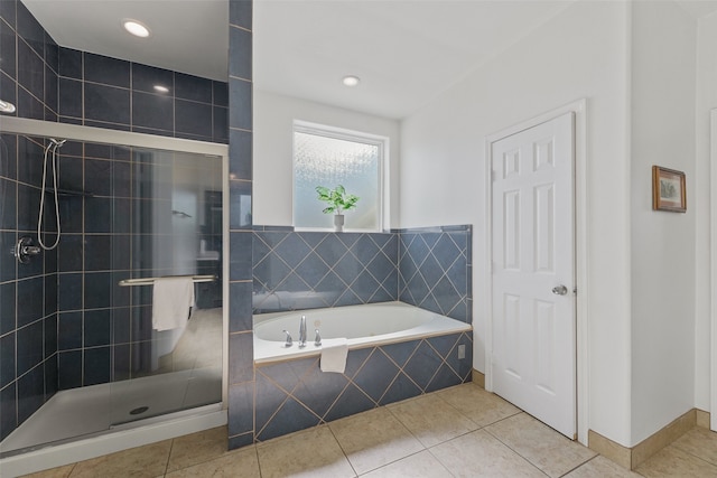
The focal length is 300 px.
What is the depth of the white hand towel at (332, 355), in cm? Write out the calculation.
Edge pixels: (334, 338), (334, 372)
Actual size: about 21.7 cm
Size in the image = 372 - 338 = 34 px
Distance from the camera = focal length * actual size / size in the image = 300 * 21.7 / 34 = 191.5 cm
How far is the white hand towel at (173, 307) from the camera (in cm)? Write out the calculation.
Edge pixels: (173, 277), (173, 330)
Actual size: about 35.0 cm
Size in the image = 330 - 277 = 53 px
Distance from the camera = focal length * actual size / size in the image = 300 * 35.0 / 53 = 198.1 cm
